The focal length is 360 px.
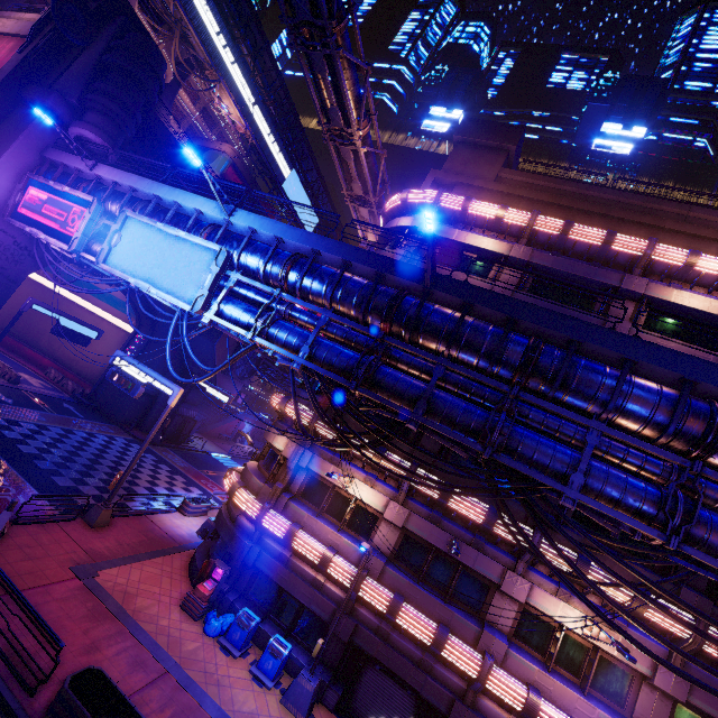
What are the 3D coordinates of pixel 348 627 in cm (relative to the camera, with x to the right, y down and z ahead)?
(-42, 1054, 1408)

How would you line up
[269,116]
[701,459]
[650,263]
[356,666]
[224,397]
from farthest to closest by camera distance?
1. [269,116]
2. [224,397]
3. [650,263]
4. [356,666]
5. [701,459]

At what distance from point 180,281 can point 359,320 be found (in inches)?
329

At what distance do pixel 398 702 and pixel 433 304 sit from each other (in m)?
15.0

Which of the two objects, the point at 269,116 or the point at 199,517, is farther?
the point at 269,116

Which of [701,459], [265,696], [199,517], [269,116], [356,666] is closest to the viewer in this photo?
[701,459]

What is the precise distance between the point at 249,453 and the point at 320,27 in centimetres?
4696

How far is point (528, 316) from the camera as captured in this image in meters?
11.7

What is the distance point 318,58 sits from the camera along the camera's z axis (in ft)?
55.3

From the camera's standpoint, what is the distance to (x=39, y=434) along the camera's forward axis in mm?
23297

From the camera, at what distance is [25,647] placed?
30.5 ft

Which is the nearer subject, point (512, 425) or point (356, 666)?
point (512, 425)

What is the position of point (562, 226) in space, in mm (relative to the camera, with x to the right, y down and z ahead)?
(9802, -6399, 17281)

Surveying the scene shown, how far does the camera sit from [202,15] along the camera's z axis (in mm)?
39562

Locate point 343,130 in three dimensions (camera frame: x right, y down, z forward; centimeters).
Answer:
(-85, -1286, 2022)

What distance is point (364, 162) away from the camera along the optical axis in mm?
21484

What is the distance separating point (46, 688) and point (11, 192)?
84.7ft

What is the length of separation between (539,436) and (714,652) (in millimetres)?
8663

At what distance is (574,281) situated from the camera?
17.2 m

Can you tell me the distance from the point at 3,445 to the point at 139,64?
2454cm

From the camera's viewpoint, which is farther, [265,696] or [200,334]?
[200,334]

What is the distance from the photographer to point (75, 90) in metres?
21.9

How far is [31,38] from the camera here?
2219cm
